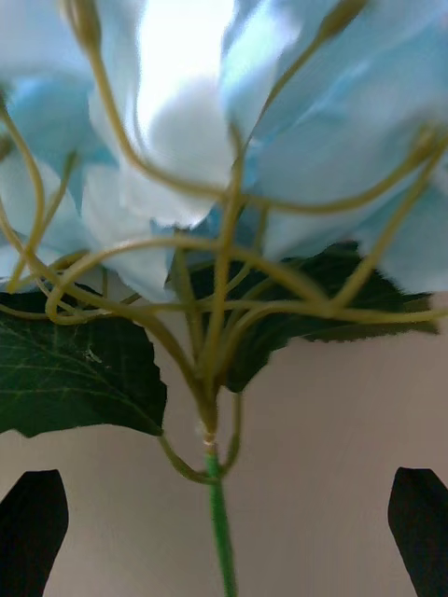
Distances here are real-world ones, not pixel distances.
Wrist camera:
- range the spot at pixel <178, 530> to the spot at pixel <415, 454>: 85 mm
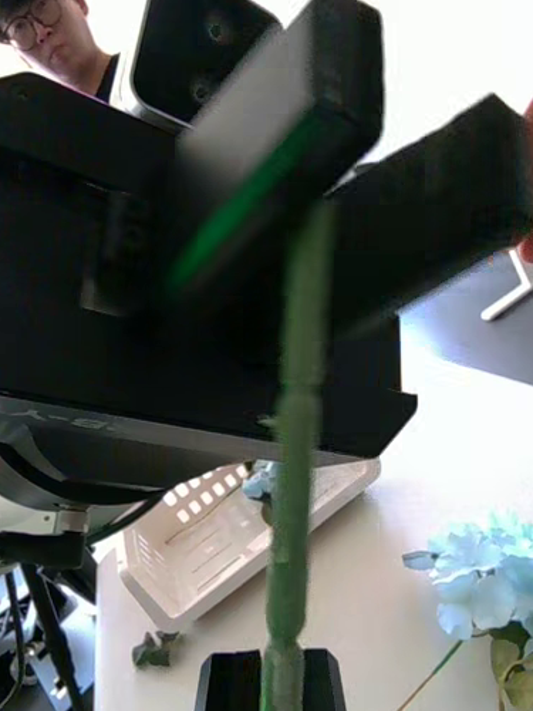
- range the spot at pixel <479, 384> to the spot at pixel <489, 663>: 461 mm
